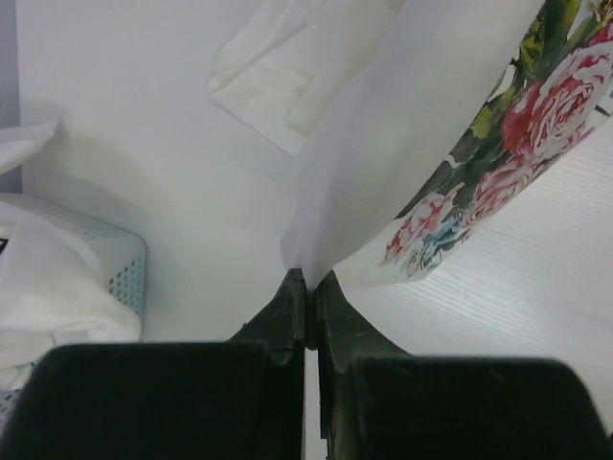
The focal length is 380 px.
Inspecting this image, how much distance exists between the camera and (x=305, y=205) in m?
0.344

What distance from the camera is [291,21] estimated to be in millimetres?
307

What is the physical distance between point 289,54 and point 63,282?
26.6 cm

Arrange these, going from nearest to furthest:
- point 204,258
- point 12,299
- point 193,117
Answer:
point 12,299
point 193,117
point 204,258

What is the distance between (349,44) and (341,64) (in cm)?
1.6

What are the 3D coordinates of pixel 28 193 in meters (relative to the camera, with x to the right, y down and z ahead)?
(-0.359, -0.048, 0.469)

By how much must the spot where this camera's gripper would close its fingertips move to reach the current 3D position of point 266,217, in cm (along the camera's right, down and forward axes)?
(-4.5, -3.3, 22.2)

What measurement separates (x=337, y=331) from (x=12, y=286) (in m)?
0.317

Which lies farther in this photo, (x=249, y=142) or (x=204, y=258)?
(x=204, y=258)

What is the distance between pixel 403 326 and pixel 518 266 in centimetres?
11.6

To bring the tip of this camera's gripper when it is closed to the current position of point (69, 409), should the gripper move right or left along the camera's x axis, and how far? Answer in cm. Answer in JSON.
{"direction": "left", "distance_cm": 2.1}

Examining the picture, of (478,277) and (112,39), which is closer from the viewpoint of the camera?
(478,277)

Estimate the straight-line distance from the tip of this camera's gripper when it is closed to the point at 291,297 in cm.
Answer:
4.1

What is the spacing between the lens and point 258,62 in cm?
32.6

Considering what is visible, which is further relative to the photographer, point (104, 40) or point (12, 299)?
point (104, 40)

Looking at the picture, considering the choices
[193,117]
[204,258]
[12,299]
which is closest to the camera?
[12,299]

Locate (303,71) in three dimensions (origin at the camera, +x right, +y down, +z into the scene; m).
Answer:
(-0.007, -0.135, 0.316)

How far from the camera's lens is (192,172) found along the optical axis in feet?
1.256

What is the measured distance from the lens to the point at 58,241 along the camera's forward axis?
317mm

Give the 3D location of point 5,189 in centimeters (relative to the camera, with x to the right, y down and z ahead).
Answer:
(-37.2, -5.0, 45.0)

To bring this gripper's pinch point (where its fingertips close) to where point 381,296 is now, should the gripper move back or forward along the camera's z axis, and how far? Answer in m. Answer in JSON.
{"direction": "forward", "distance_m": 0.209}

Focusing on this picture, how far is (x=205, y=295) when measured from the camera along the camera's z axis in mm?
428

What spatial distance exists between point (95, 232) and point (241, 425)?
41.2 centimetres

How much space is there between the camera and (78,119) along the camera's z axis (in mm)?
409

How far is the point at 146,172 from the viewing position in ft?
1.317

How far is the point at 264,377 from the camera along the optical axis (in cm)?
4.0

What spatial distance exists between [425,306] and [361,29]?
24.4 centimetres
